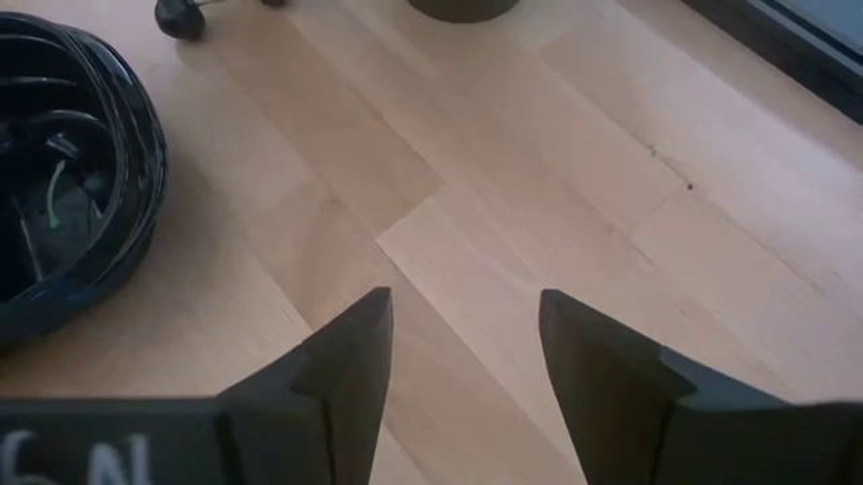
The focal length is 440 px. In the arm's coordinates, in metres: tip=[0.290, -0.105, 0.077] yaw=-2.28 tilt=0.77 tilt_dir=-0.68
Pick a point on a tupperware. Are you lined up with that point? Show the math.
Tupperware: pixel (93, 202)
Where the gripper would land if lowered straight down: (462, 368)
Gap right in the image ≈ -0.179 m
Gap up in the image ≈ 0.076 m
Image right, in the arm's axes = (cos(yaw), sin(yaw)) = (cos(-2.28), sin(-2.28)) = (-0.651, -0.759)
Image up, in the arm's axes = (-sin(yaw), cos(yaw)) = (0.759, -0.651)
Move = gap right × image right + gap up × image up = -0.179 × (-0.651, -0.759) + 0.076 × (0.759, -0.651) = (0.174, 0.086) m
Goal = tip + move = (0.290, -0.105) + (0.174, 0.086) = (0.464, -0.019) m
Distance to move = √(0.174² + 0.086²) = 0.194 m
Lined up (within 0.02 m)? 0.194 ≥ 0.02, so no
